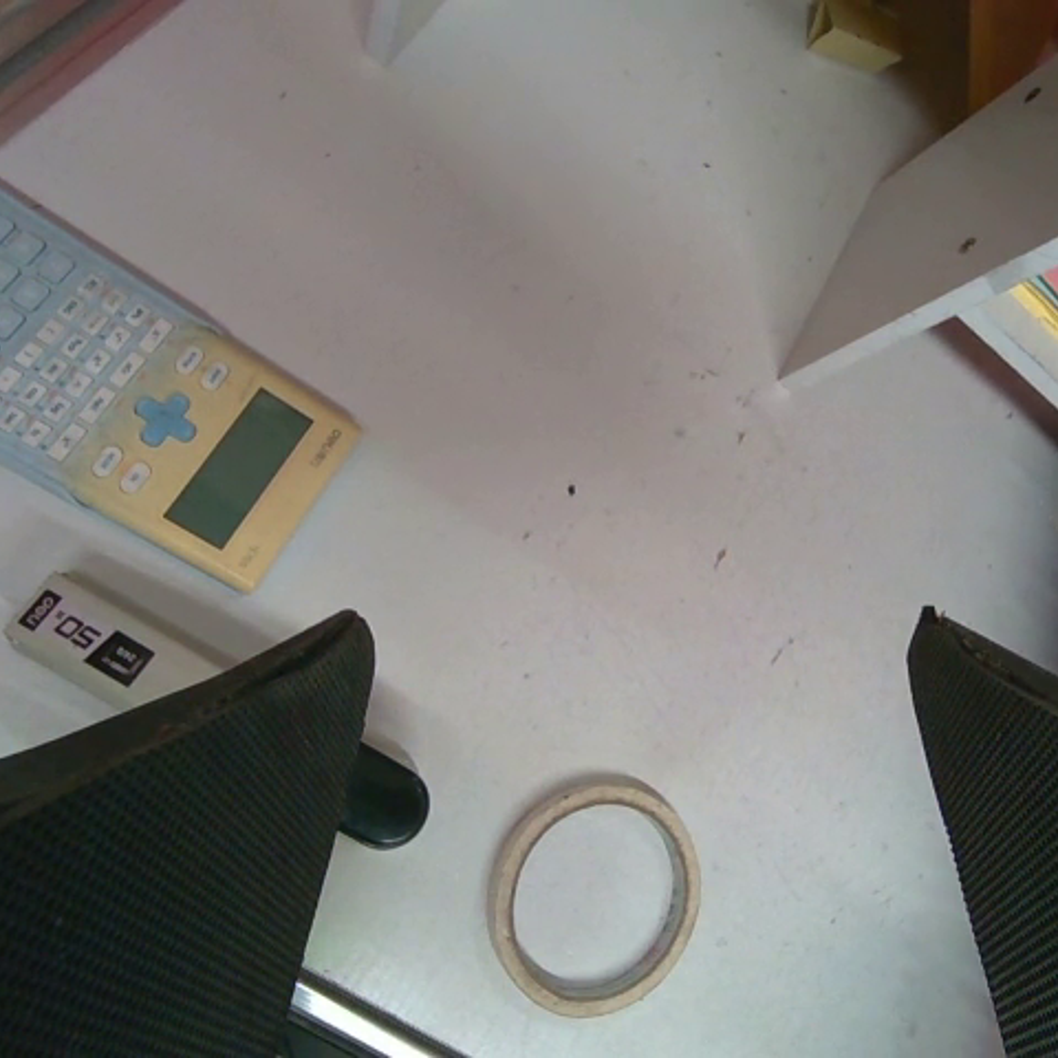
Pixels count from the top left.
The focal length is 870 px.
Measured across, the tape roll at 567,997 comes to 3.7 inches.
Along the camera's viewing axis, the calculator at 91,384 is 11.9 inches out.
